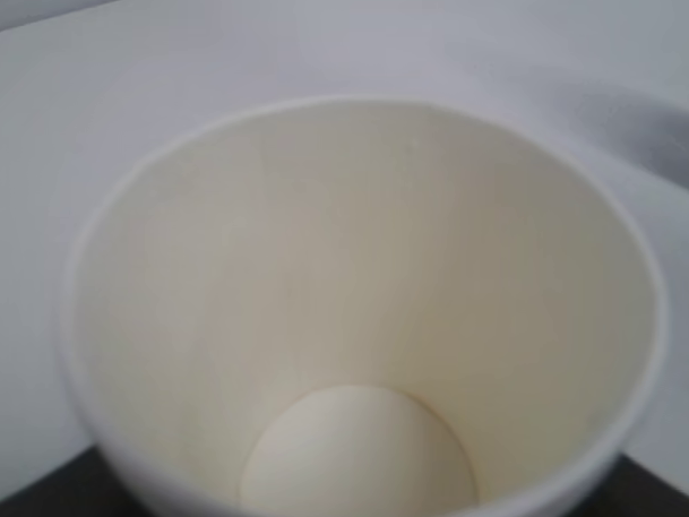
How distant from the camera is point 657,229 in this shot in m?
0.19

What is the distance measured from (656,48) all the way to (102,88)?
290 mm

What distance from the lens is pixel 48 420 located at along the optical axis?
0.464 ft

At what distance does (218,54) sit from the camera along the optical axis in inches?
11.75

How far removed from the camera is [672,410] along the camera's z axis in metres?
0.14

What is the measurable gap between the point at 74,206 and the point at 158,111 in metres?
0.07

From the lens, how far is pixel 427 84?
270mm

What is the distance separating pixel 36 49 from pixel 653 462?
13.27 inches

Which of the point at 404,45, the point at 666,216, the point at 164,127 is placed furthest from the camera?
the point at 404,45

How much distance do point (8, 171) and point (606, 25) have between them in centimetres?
31.5

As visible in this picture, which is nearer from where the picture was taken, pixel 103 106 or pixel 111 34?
pixel 103 106

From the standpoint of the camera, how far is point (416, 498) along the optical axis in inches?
5.26

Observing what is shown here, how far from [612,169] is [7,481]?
0.22 m

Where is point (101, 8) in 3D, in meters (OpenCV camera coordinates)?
(-0.152, -0.157, 0.349)

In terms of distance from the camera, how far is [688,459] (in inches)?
5.20

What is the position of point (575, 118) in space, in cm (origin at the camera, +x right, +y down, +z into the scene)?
(10.2, -6.2, 24.4)

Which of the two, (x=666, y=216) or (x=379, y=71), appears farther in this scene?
(x=379, y=71)

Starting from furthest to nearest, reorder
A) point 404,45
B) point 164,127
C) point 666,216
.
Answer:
point 404,45, point 164,127, point 666,216

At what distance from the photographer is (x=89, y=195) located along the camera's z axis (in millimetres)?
209

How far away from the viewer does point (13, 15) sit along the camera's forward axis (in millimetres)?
340

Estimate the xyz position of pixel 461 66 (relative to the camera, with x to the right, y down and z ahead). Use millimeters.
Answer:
(60, -99, 284)

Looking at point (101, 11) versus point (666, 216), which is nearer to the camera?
point (666, 216)
